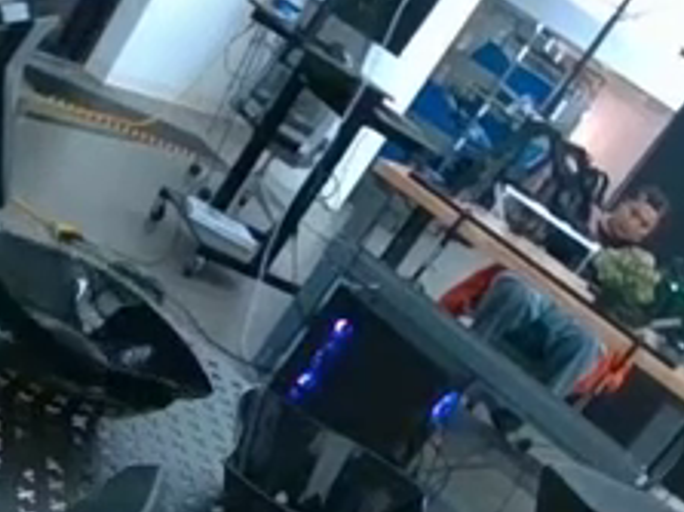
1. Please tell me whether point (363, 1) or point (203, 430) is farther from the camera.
Point (363, 1).
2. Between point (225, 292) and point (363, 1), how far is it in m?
1.16 m.
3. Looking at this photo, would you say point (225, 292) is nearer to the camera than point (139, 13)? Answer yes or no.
Yes.
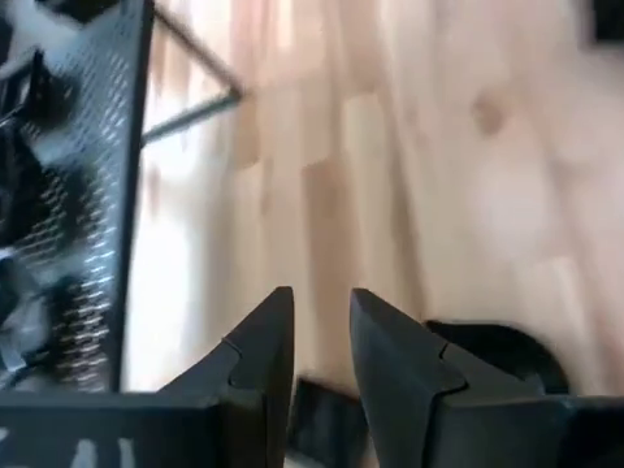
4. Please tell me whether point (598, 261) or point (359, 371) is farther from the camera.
Point (598, 261).
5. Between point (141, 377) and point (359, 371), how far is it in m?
0.36 m.
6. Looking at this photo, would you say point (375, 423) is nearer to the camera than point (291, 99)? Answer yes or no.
Yes.
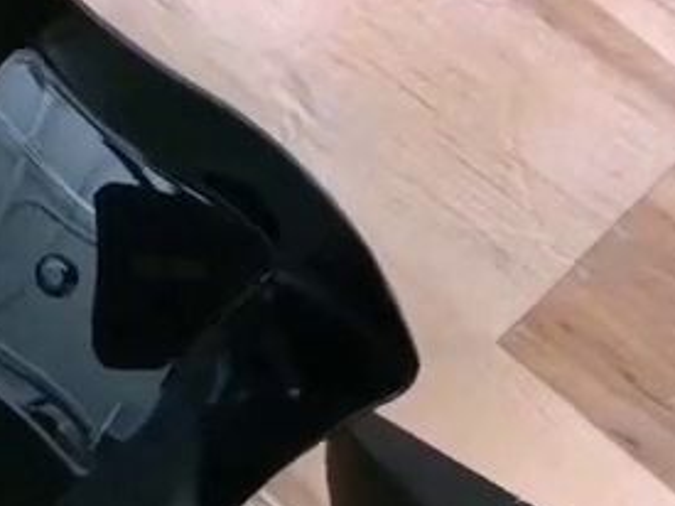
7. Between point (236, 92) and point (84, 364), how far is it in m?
0.05 m.
